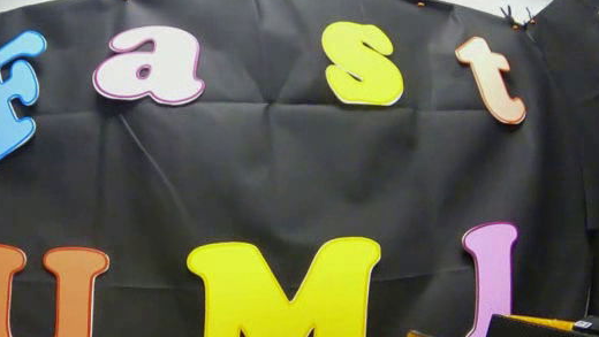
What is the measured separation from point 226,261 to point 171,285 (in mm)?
100

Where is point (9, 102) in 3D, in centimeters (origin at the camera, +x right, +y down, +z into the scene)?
(-55.9, -17.4, 56.2)

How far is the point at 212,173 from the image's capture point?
608 mm

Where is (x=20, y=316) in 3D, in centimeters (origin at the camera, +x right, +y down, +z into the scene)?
(-45.2, 28.8, 43.9)

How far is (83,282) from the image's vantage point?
49.0 cm

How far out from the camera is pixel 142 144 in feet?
1.944

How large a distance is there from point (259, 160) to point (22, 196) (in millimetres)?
437

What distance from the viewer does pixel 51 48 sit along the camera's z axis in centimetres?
64.0

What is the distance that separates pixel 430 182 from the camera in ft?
2.359

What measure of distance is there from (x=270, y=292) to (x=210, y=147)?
29.5cm

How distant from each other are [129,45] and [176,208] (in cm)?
41.0

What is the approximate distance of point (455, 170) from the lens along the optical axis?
0.723 m

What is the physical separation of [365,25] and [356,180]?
43.7 cm

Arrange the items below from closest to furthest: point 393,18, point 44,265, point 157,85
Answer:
point 44,265
point 157,85
point 393,18

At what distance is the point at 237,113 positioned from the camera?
2.181 feet

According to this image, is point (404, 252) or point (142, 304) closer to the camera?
point (142, 304)

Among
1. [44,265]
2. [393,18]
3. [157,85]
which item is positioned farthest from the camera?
[393,18]

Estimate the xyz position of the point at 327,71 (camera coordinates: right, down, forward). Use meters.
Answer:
(0.071, -0.225, 0.751)

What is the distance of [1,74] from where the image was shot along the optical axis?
23.05 inches

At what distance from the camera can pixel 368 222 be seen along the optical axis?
654 mm

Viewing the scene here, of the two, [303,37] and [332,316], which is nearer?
[332,316]

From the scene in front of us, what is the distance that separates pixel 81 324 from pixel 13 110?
0.503 m

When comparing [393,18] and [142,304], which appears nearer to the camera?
[142,304]
